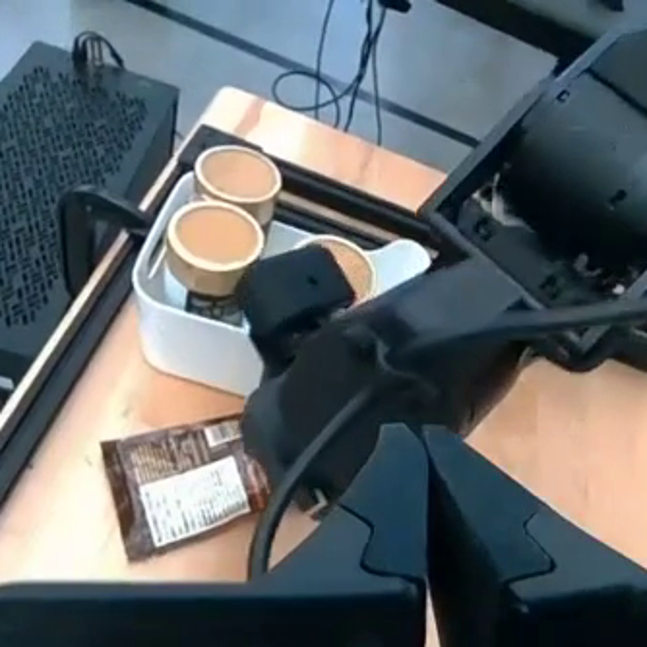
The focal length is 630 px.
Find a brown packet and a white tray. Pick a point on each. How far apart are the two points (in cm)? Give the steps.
Brown packet: pixel (186, 481), depth ≈ 40.7 cm
White tray: pixel (194, 347), depth ≈ 41.3 cm
Offset across the image ≈ 8.7 cm
Depth offset = 41.3 - 40.7 = 0.6 cm
Total distance = √(offset across the image² + depth offset²) = √(8.7² + 0.6²) = 8.7 cm
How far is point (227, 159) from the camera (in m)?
0.421
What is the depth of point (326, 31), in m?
2.247
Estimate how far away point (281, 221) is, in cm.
55.3
